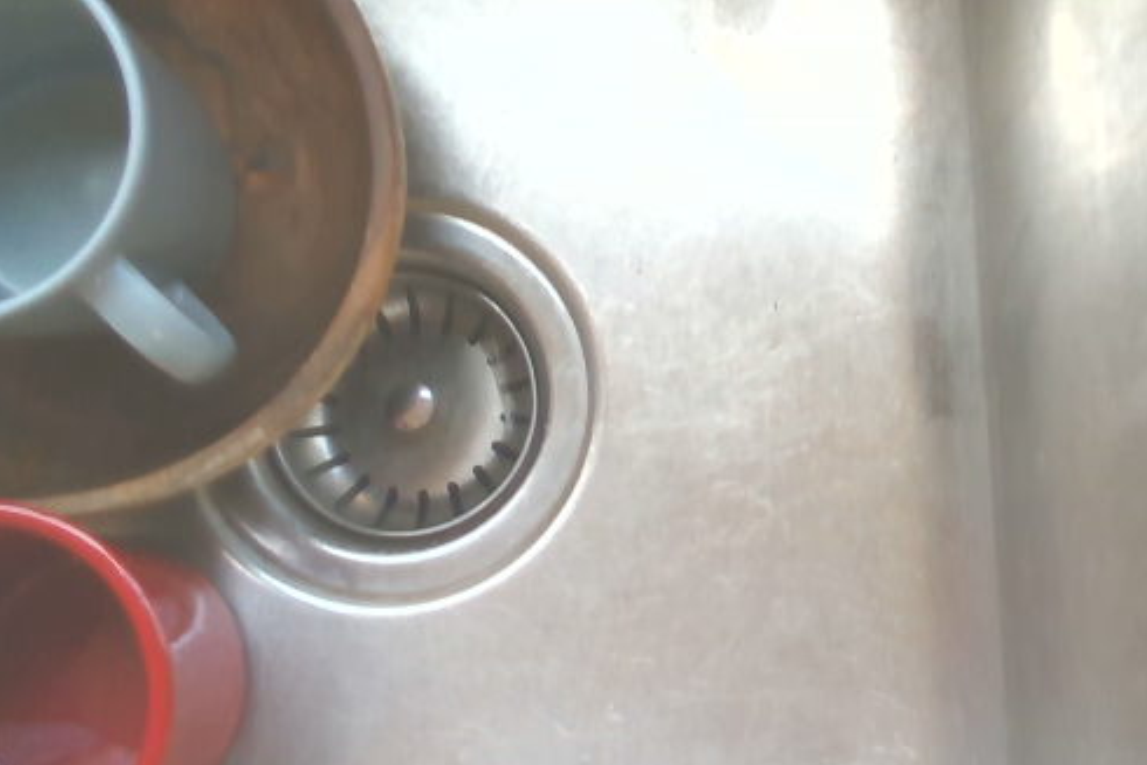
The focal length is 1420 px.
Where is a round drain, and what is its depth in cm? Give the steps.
Pixel: (420, 440)
Edges: (354, 527), (503, 314)
Span in the image = sqrt((503 - 354)**2 + (527 - 314)**2) = 260 px
Real span ~ 7.4 cm
Distance from the camera = focal length * real span / span in the image = 1420 * 7.4 / 260 = 40.4 cm
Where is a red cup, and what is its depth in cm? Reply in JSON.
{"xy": [80, 747], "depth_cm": 39.0}
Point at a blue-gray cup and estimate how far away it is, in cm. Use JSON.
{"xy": [85, 150], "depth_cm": 38.8}
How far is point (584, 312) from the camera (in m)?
0.41
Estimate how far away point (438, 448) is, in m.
0.41
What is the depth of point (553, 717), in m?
0.40
